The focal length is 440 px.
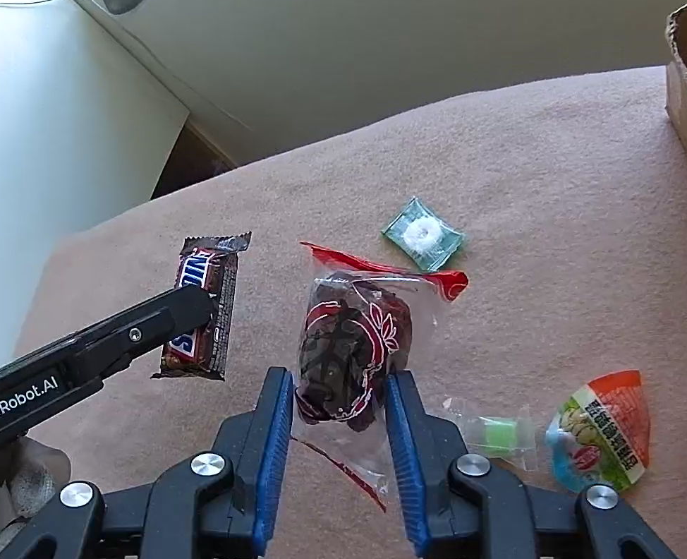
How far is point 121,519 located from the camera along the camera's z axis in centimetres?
6.3

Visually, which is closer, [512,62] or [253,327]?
[253,327]

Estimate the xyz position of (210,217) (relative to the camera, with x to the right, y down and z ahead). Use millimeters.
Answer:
(-99, -46, 313)

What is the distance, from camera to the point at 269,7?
0.549 meters

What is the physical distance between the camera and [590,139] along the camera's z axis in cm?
18.4

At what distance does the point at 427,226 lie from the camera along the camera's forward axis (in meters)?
0.205

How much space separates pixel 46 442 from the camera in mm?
303

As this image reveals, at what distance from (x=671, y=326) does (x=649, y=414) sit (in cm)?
3.5

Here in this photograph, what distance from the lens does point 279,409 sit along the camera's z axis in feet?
0.333

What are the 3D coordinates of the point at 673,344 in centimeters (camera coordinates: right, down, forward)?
(12.6, 2.5, 12.9)

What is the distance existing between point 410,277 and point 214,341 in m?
0.095

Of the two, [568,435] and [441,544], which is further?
[568,435]

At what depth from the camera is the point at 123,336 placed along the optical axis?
0.488 ft

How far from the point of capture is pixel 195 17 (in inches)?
22.47

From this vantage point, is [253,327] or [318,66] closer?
[253,327]

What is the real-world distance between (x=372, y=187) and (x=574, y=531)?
20.9 centimetres

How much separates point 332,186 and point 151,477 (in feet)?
0.694

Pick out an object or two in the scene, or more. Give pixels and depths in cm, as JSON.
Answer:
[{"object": "orange-green snack pack", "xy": [604, 430], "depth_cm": 11.8}, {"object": "green mint packet", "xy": [424, 236], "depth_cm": 20.3}, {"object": "small green candy", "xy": [498, 433], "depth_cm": 13.9}]
